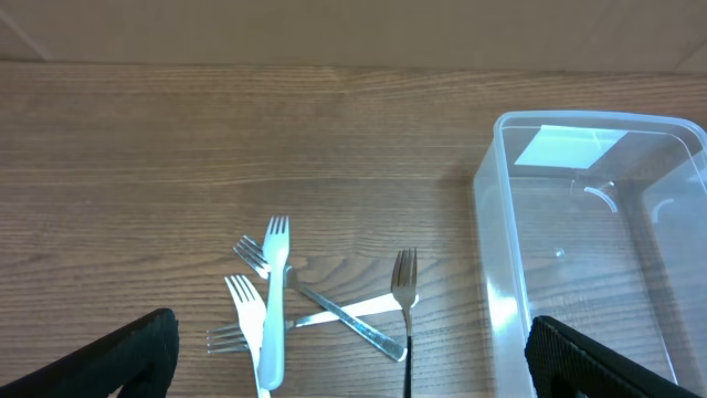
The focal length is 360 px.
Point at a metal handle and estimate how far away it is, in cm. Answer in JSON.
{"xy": [393, 349], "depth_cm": 32.5}
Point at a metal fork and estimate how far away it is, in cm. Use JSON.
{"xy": [403, 282], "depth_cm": 35.1}
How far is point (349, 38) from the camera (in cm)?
42.9
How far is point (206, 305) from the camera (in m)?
0.338
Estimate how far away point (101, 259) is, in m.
0.355
